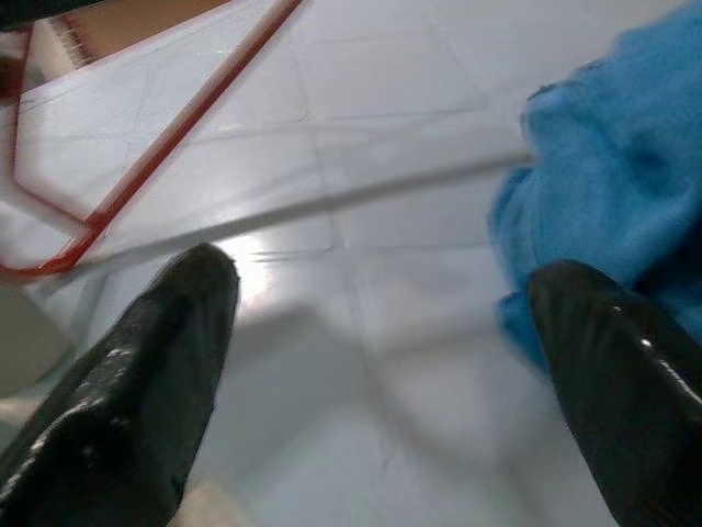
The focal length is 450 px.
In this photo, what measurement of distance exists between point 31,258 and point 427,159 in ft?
0.603

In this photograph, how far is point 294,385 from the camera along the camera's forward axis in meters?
0.145

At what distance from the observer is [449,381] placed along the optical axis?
144mm

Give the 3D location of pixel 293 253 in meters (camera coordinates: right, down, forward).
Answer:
(-0.023, -0.003, 0.184)

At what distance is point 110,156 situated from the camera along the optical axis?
236 millimetres

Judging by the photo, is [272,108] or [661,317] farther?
[272,108]

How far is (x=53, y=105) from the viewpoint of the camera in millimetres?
278

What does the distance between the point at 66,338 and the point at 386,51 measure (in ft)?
0.838

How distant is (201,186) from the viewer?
21.6cm

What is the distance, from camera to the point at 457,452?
0.129m

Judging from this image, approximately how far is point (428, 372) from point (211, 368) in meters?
0.084

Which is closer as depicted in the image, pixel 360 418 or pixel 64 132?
pixel 360 418

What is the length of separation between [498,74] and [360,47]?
0.317 ft

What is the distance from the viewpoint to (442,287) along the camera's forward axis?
6.63 inches

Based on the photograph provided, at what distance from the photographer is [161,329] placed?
6.7cm

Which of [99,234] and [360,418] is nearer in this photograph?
[360,418]

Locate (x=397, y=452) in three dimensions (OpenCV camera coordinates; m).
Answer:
(0.014, 0.057, 0.130)
